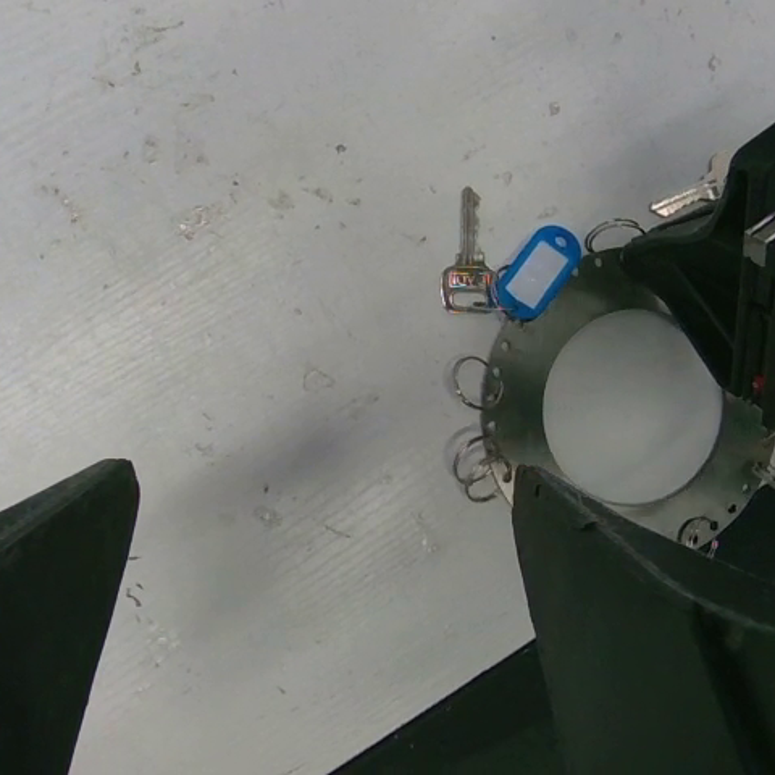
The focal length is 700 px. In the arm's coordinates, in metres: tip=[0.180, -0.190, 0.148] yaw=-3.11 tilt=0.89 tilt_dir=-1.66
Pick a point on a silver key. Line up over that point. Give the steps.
Silver key: pixel (467, 278)
Where the gripper would land: (287, 437)
Error right in the picture ≈ 0.075 m
Error up in the picture ≈ 0.067 m
Picture right, in the arm's axes = (cos(yaw), sin(yaw)) = (cos(-3.11), sin(-3.11)) = (-1.000, -0.032)
Picture up, in the arm's axes = (-sin(yaw), cos(yaw)) = (0.032, -1.000)
Move = error right × picture right + error up × picture up = 0.075 × (-1.000, -0.032) + 0.067 × (0.032, -1.000) = (-0.073, -0.069) m
New position = tip + move = (0.180, -0.190) + (-0.073, -0.069) = (0.107, -0.259) m
Distance to move = √((-0.073)² + (-0.069)²) = 0.100 m
Already lined up (within 0.02 m)? 0.100 ≥ 0.02, so no
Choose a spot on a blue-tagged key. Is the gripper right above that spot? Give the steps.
Blue-tagged key: pixel (543, 267)
Where the gripper would land: (287, 437)
Error right in the picture ≈ 0.106 m
Error up in the picture ≈ 0.072 m
Picture right, in the arm's axes = (cos(yaw), sin(yaw)) = (cos(-3.11), sin(-3.11)) = (-1.000, -0.032)
Picture up, in the arm's axes = (-sin(yaw), cos(yaw)) = (0.032, -1.000)
Move = error right × picture right + error up × picture up = 0.106 × (-1.000, -0.032) + 0.072 × (0.032, -1.000) = (-0.104, -0.075) m
New position = tip + move = (0.180, -0.190) + (-0.104, -0.075) = (0.076, -0.265) m
Distance to move = √((-0.104)² + (-0.075)²) = 0.128 m
Lined up (within 0.02 m)? 0.128 ≥ 0.02, so no
